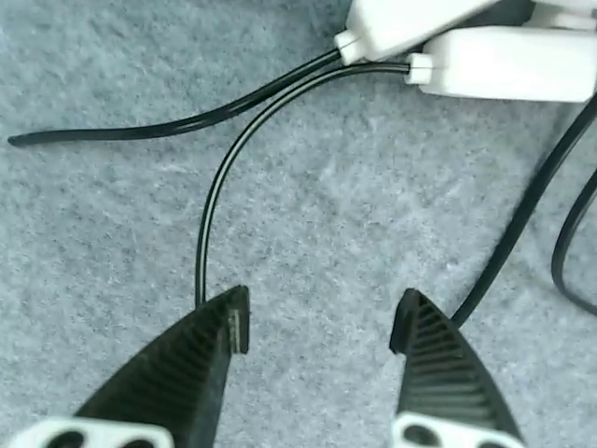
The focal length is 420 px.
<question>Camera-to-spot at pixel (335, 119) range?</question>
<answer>0.178 meters or so.</answer>
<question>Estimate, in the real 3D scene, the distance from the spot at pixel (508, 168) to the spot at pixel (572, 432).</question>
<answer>About 0.161 meters, straight-line.</answer>
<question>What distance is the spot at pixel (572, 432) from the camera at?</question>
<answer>Approximately 0.233 meters.</answer>
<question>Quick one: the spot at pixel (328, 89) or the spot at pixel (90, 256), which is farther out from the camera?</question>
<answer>That would be the spot at pixel (90, 256).</answer>
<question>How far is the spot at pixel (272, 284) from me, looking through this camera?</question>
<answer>That's 0.204 meters.</answer>
